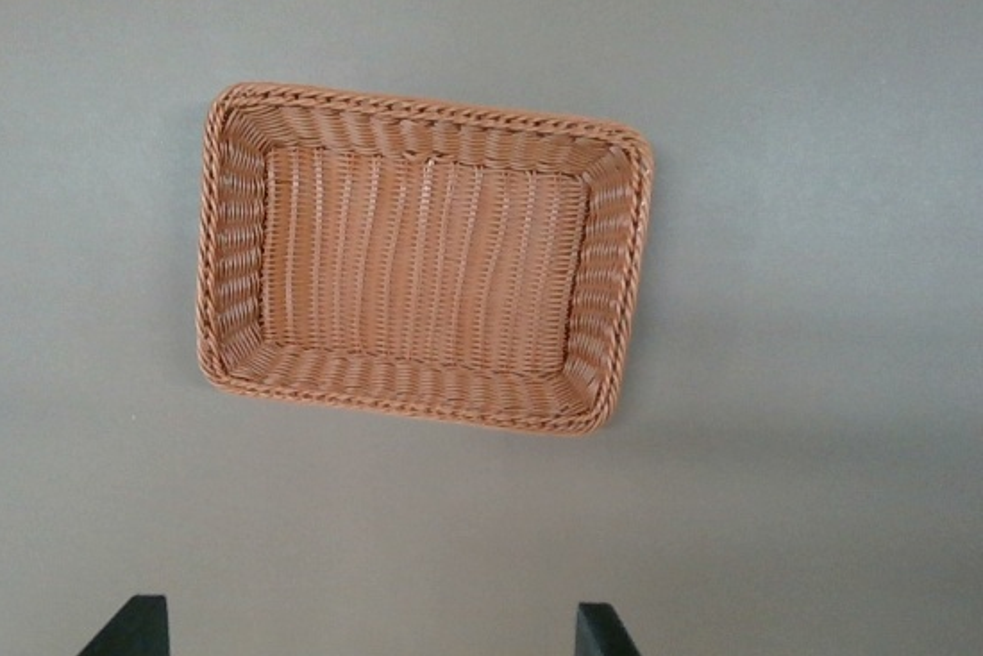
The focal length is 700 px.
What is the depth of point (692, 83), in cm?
56.1
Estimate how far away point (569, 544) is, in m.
0.648
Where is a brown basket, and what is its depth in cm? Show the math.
Pixel: (413, 258)
Edge pixels: (201, 235), (635, 283)
Size in the image = sqrt((635 - 201)^2 + (283 - 235)^2) = 437 px
True size: about 34.3 cm
Depth = focal length * true size / size in the image = 700 * 34.3 / 437 = 54.9 cm
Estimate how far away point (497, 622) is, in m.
0.669
